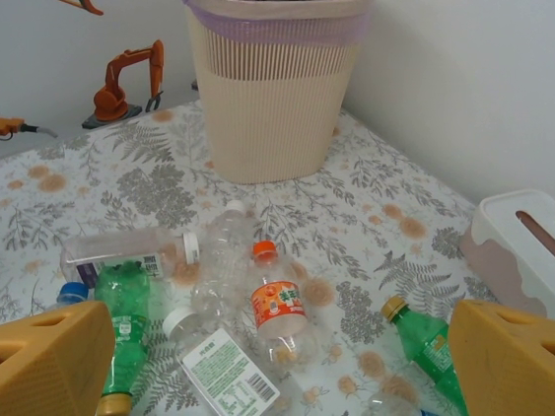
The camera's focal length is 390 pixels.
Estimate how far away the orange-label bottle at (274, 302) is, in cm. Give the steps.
Actual span ≈ 5.5 cm
Edge pixels: (253, 308), (300, 295)
Span in pixels = √((300 − 253)² + (308 − 295)²) = 49 px
Distance from the camera = focal length × actual span ÷ span in pixels = 390 × 5.5 ÷ 49 = 43.8 cm
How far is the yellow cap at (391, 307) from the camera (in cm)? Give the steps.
Actual span ≈ 3.0 cm
Edge pixels: (383, 315), (402, 298)
Span in pixels = √((402 − 383)² + (315 − 298)²) = 25 px
Distance from the camera = focal length × actual span ÷ span in pixels = 390 × 3.0 ÷ 25 = 46.8 cm
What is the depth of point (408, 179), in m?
0.68
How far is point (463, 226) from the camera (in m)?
0.61
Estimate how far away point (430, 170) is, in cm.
75.7
